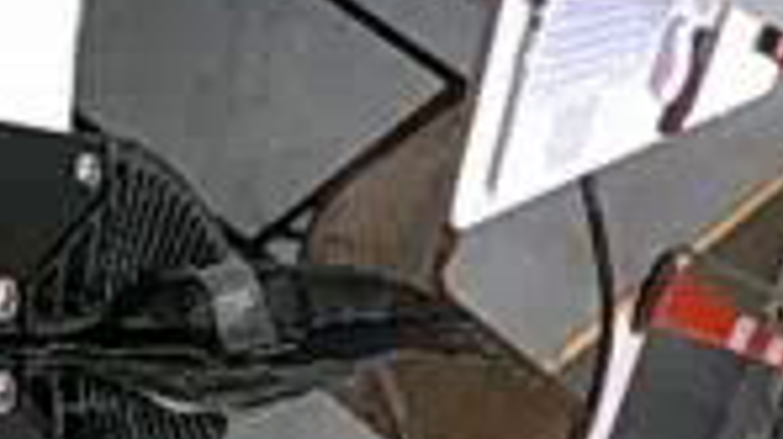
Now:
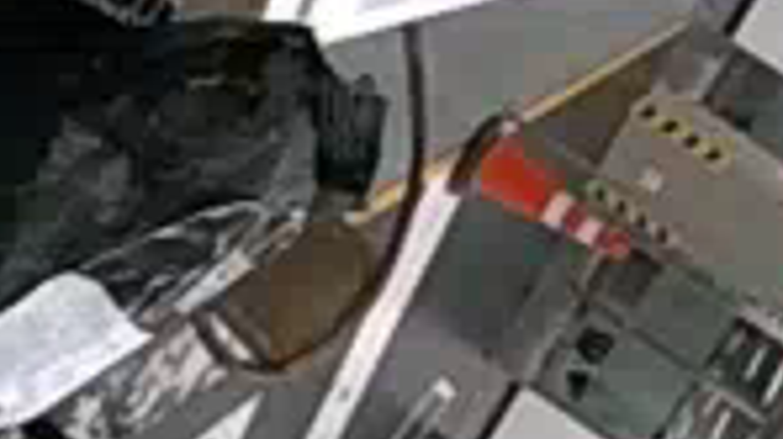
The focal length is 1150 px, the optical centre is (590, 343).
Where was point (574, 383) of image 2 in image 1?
out of view
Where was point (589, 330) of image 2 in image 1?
out of view
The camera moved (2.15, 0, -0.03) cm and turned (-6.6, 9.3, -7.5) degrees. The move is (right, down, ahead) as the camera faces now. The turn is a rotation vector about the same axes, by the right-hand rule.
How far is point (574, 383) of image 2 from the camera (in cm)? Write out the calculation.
Same point in image 1: out of view, so can't triangulate
Depth by eye ≈ 943.4 cm
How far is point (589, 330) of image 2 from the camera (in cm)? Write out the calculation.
Same point in image 1: out of view, so can't triangulate
Depth by eye ≈ 935.1 cm
